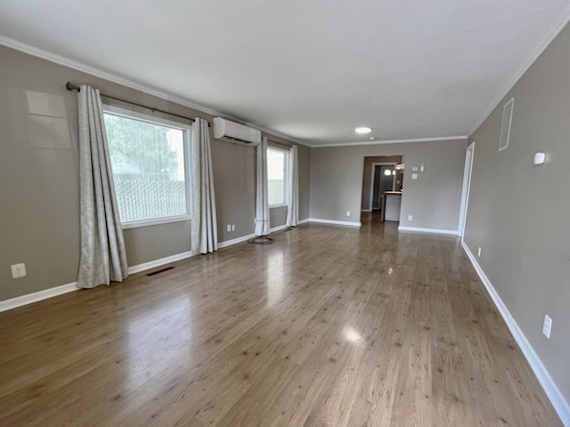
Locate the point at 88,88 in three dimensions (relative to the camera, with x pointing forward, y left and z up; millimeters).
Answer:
(2742, 1947, 1239)

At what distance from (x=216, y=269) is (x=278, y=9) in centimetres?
293

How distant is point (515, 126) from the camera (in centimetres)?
241

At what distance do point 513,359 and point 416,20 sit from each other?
2.43 m

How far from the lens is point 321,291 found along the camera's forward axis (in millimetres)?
2870

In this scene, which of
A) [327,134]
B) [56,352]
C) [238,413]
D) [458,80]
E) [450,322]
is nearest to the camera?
[238,413]

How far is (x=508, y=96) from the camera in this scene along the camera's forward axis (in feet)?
9.11

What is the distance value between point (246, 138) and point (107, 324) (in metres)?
3.50

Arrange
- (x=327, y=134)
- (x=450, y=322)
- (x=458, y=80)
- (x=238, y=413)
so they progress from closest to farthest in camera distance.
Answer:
(x=238, y=413) → (x=450, y=322) → (x=458, y=80) → (x=327, y=134)

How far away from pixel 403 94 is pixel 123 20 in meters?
2.88

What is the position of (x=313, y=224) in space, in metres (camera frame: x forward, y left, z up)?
(7.36, -0.84, -0.33)

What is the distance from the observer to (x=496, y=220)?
2749 millimetres

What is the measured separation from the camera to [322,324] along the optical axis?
220 cm

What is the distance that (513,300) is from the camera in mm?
2072

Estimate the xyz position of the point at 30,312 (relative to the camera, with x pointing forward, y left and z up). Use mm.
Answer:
(2395, 2253, -888)

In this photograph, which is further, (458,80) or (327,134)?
(327,134)

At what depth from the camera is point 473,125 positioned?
15.2 ft

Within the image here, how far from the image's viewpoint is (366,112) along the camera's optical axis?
13.2ft

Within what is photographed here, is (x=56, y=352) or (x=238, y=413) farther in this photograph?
(x=56, y=352)

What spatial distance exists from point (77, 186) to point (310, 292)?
8.80ft

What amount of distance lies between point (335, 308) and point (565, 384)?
1.56 m

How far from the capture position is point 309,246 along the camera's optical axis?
4.96 m

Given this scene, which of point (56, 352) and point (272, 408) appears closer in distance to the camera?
point (272, 408)
